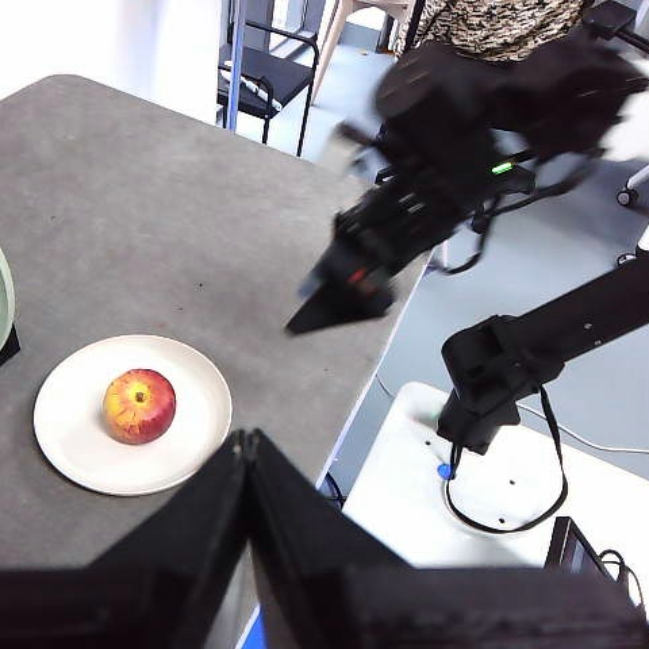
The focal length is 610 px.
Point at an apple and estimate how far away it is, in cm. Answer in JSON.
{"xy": [138, 398], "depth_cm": 60.6}
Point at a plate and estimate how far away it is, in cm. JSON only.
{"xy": [106, 465], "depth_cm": 60.4}
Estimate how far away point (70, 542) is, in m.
0.558
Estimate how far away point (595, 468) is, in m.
0.659
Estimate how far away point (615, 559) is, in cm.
58.5
